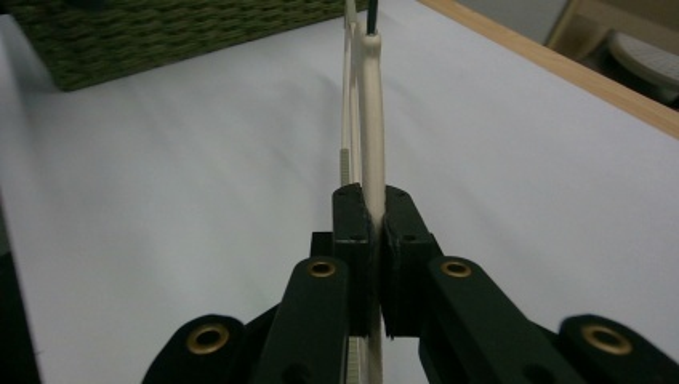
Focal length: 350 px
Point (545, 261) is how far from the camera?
232 millimetres

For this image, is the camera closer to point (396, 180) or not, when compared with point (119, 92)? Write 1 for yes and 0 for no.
1

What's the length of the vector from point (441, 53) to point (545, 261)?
263 millimetres

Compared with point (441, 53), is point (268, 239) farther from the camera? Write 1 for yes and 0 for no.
0

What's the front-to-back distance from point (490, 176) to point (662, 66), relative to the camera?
1123 millimetres

